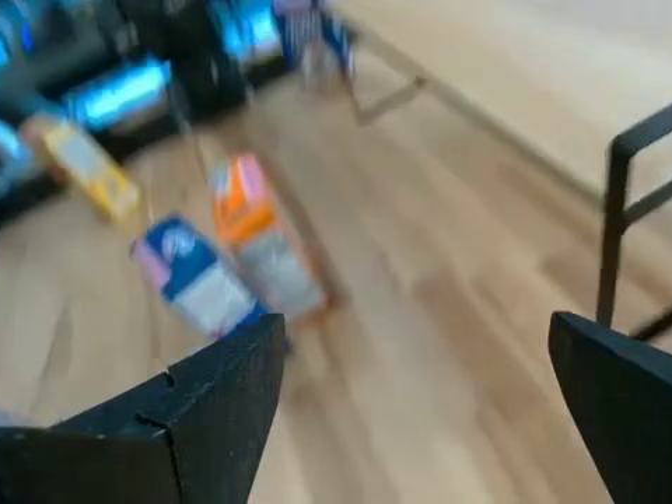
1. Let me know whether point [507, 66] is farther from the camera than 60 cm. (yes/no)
no
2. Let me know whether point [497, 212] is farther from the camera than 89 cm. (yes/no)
no
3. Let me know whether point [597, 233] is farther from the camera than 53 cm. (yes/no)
no
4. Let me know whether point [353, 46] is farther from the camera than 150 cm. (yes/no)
no
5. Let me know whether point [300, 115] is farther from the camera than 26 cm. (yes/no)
yes
